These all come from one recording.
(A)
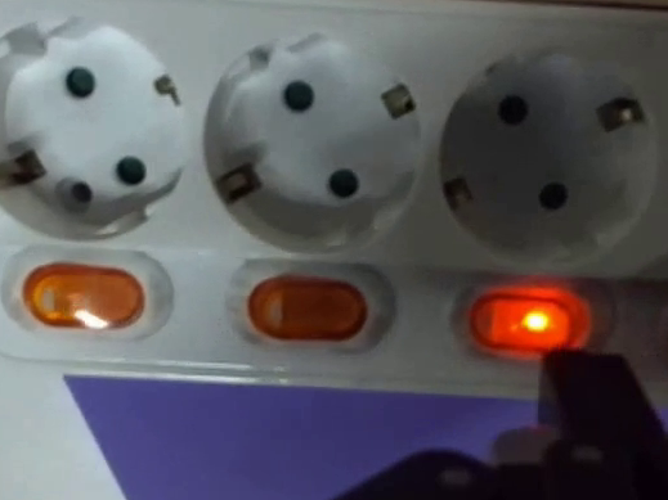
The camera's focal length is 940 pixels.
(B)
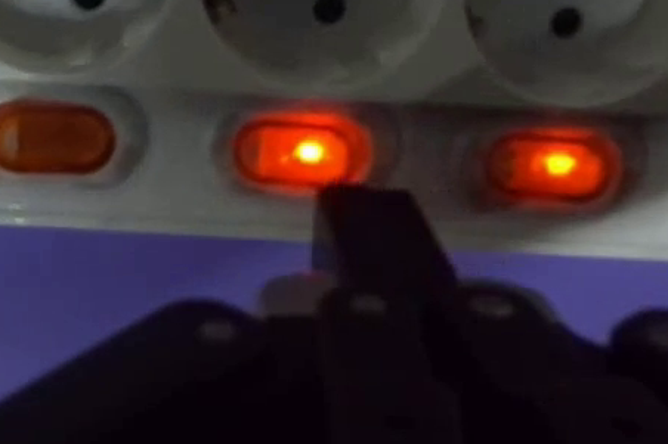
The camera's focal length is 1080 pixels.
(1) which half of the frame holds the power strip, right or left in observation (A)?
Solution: right
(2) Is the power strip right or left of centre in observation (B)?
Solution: right
